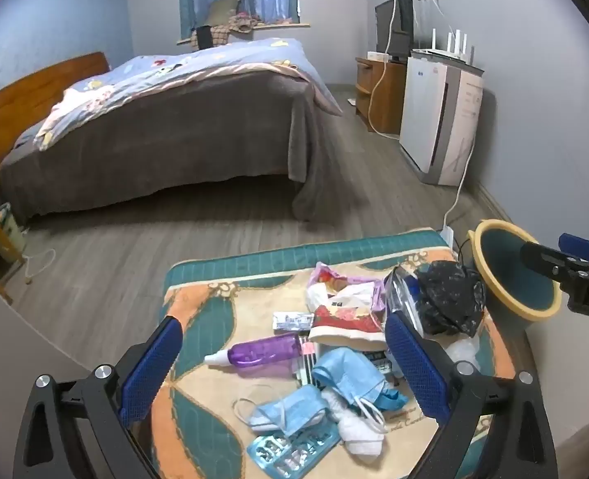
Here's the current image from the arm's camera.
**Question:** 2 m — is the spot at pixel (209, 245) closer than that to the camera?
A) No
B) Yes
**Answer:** B

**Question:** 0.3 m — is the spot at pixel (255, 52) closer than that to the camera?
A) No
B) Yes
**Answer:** A

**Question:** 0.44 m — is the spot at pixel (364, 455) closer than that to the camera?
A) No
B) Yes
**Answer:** B

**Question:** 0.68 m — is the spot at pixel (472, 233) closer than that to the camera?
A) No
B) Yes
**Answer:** B

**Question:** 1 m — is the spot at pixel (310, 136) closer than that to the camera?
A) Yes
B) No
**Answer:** A

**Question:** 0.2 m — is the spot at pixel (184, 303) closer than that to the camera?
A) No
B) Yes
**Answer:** A

